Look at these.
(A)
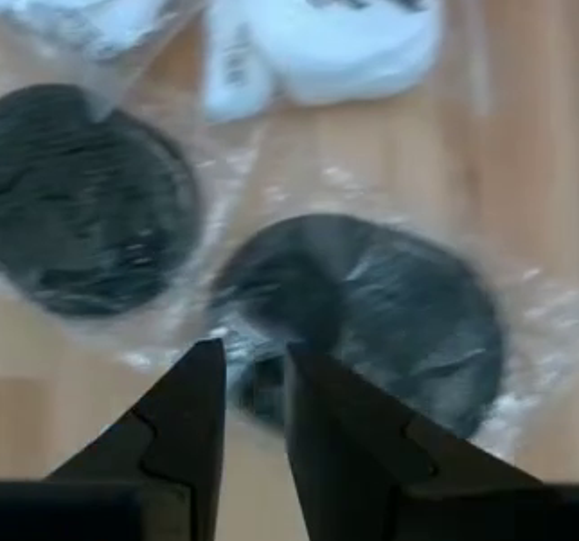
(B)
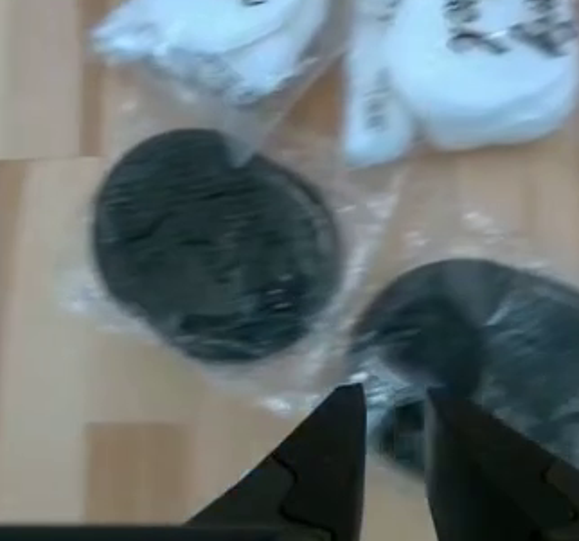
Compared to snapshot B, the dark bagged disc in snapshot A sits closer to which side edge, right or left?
left
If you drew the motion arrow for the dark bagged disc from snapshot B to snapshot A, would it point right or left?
left
